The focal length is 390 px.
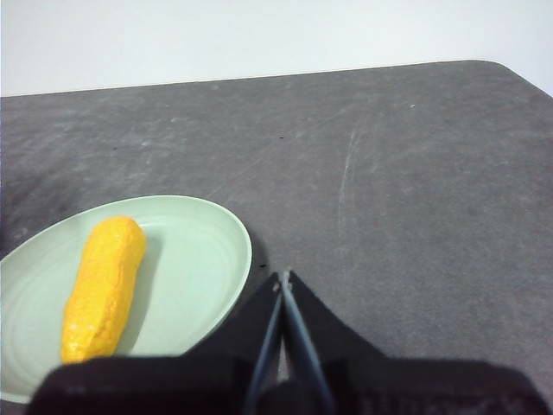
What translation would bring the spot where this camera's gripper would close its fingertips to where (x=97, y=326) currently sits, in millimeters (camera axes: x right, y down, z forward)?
(-112, 46, 102)

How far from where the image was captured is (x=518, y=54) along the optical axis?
707 millimetres

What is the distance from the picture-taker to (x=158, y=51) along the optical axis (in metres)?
0.740

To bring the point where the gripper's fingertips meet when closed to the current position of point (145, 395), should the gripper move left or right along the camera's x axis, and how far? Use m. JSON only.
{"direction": "left", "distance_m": 0.018}

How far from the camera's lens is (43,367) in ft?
0.813

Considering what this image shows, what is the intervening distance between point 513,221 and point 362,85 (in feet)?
1.331

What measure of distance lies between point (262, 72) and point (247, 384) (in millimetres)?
747

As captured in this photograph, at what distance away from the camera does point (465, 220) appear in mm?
338

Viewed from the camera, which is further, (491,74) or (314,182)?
(491,74)

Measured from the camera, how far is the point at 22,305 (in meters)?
0.291

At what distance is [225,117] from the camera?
0.594 m

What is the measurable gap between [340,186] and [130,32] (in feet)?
1.825

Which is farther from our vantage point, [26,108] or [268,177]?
[26,108]

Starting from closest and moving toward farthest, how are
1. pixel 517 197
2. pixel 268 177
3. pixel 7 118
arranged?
pixel 517 197 < pixel 268 177 < pixel 7 118

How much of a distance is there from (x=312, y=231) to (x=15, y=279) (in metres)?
0.240

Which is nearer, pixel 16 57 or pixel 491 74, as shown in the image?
pixel 491 74

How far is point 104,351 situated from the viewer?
237mm

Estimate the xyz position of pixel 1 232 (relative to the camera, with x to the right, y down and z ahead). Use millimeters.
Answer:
(-280, 26, 388)

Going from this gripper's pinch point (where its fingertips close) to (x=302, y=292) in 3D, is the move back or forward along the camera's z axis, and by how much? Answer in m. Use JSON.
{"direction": "back", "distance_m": 0.022}

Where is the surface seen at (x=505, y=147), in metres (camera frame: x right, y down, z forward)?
(0.248, -0.066, 0.437)

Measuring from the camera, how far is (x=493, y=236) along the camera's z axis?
31.7 centimetres

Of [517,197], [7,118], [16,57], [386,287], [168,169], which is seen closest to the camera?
[386,287]

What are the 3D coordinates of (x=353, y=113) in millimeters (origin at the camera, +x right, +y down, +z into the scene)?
(101, -134, 562)

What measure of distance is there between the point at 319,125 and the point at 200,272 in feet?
0.999

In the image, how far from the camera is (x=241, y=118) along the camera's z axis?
0.582 metres

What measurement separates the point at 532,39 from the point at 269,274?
2.258ft

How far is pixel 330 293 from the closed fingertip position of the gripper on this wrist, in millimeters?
158
